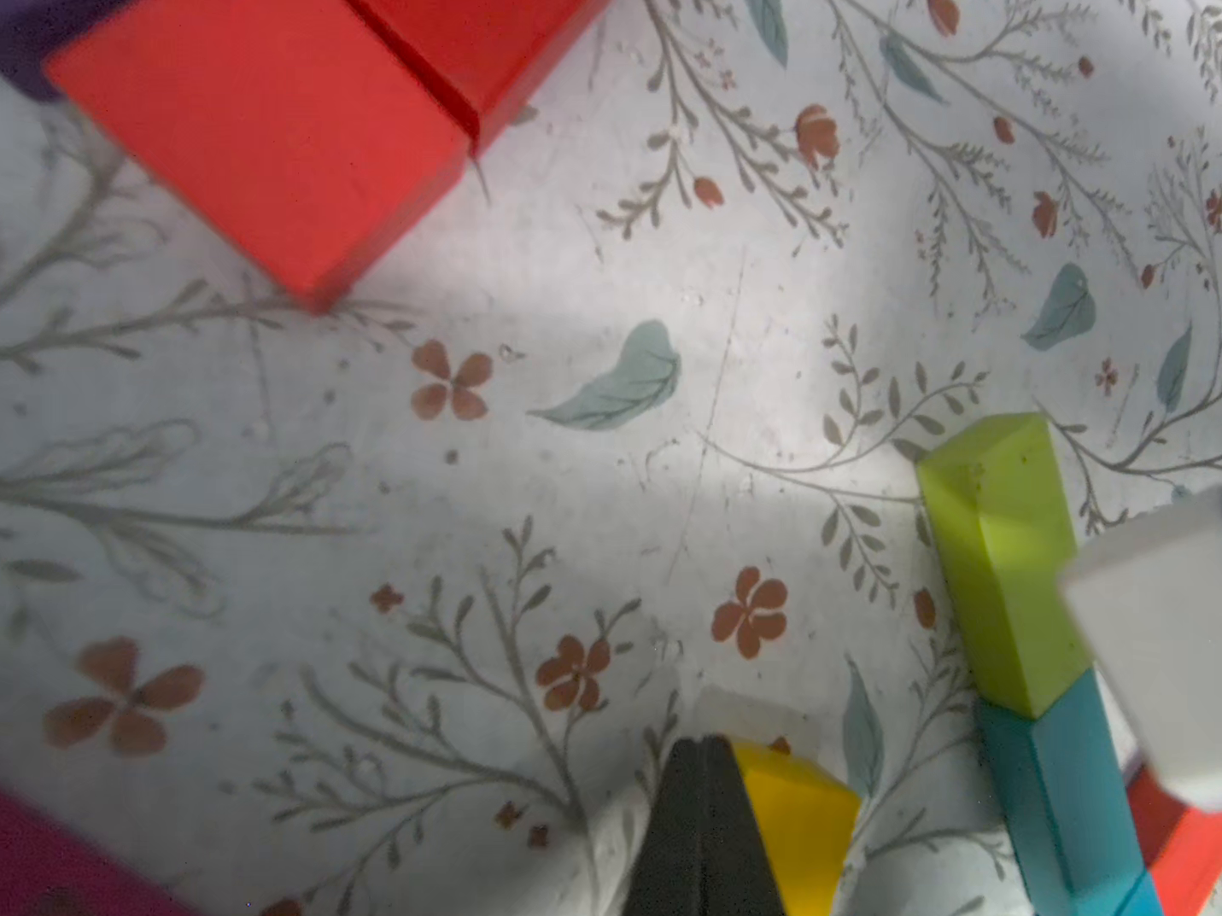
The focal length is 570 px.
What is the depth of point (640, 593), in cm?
10.3
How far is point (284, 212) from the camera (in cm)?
6.6
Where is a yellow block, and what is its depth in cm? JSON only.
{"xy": [807, 807], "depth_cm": 10.3}
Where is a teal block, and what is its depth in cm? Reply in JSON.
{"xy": [1051, 756], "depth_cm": 13.1}
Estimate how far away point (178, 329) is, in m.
0.074
